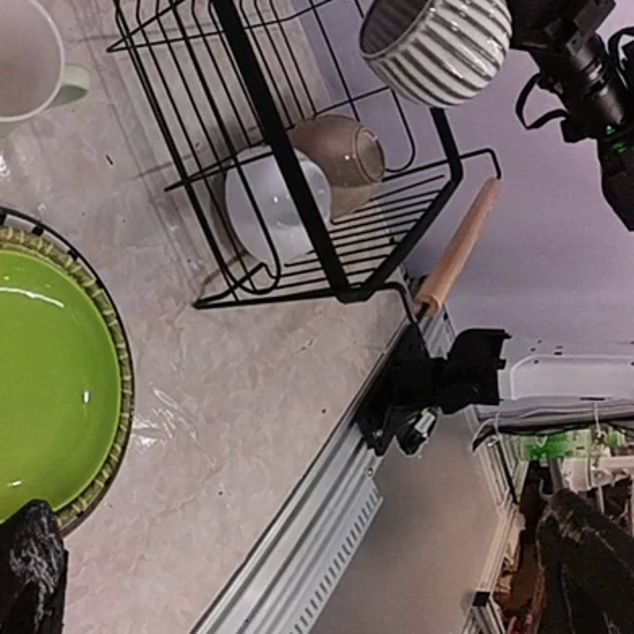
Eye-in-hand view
Operator: Hooking the striped cup and towing it rightward across the picture would take it which way, away from the centre or toward the centre?
Robot: away from the centre
Operator: In the camera image, with column numbers increasing rightward, does the striped cup have a smaller or larger column number than the gripper?
Robot: larger
